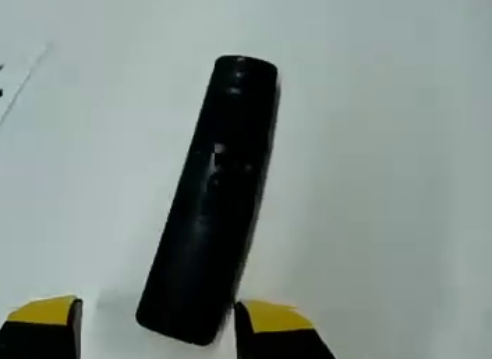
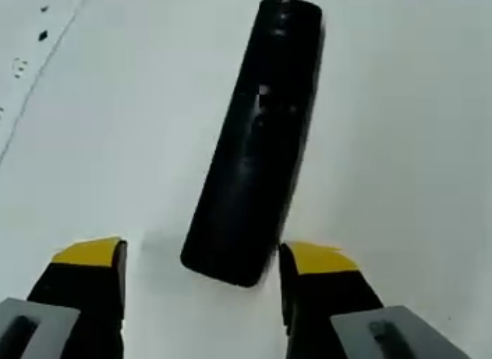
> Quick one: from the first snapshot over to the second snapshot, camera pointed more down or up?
down
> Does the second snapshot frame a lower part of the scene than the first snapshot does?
yes
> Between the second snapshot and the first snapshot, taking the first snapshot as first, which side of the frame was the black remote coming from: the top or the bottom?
the bottom
